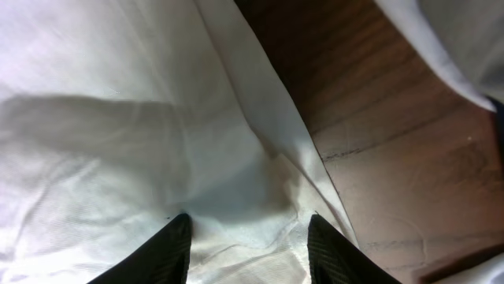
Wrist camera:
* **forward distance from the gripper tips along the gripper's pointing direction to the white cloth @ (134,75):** 3.1 cm
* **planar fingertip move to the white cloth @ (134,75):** left 4.6 cm, then up 5.3 cm
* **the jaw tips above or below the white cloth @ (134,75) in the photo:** below
